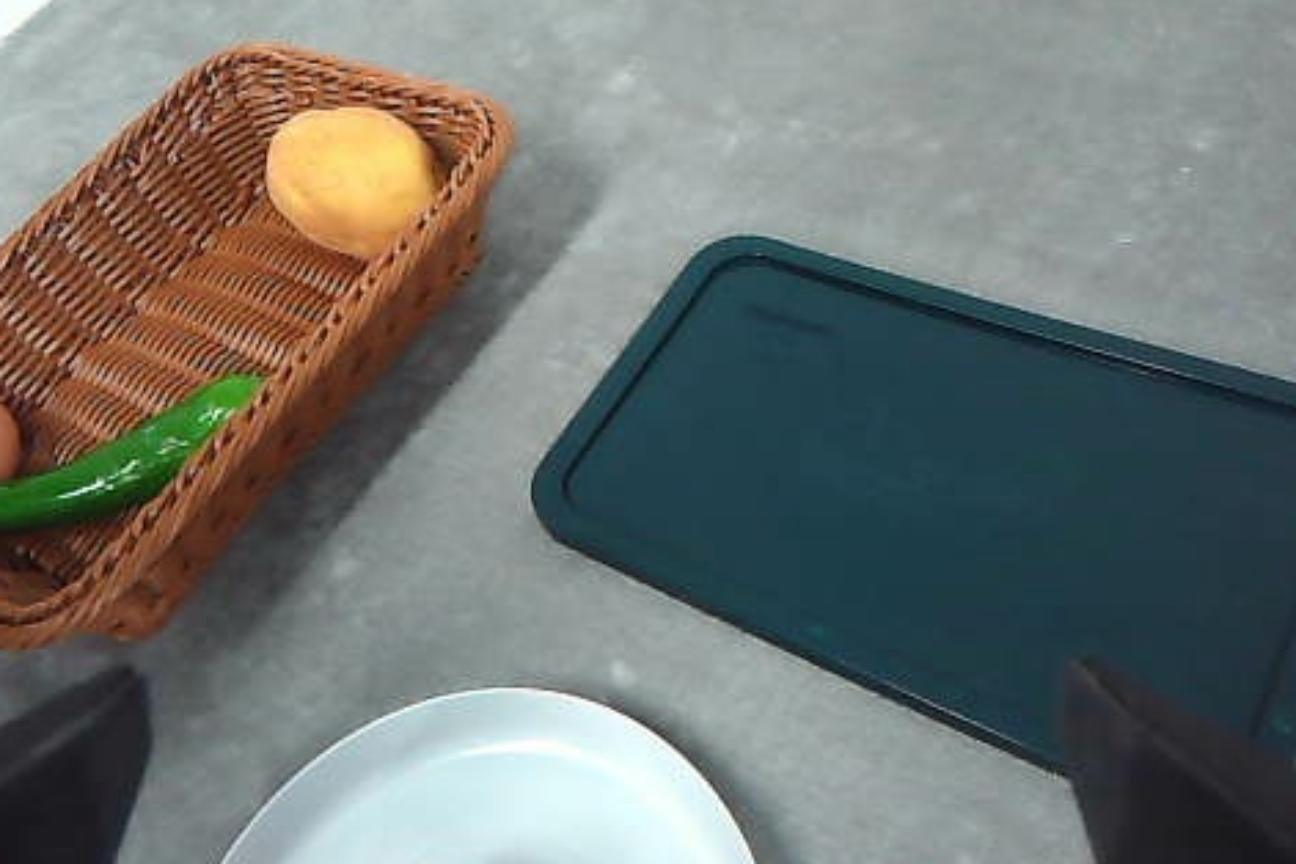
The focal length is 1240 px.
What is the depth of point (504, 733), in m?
0.410
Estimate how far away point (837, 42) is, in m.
0.606
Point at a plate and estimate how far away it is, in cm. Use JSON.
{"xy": [584, 846], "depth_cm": 38.6}
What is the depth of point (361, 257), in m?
0.542
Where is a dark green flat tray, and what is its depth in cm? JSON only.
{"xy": [967, 491], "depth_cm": 43.4}
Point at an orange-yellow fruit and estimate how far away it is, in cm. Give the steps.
Position in the image: (353, 177)
Endpoints: (294, 227), (400, 122)
Apparent size = sqrt((400 - 294)**2 + (227 - 122)**2) = 149 px
True size ~ 6.4 cm
Depth = focal length * true size / apparent size = 1240 * 6.4 / 149 = 53.3 cm
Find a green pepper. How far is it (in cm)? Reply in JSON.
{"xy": [70, 469], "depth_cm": 49.1}
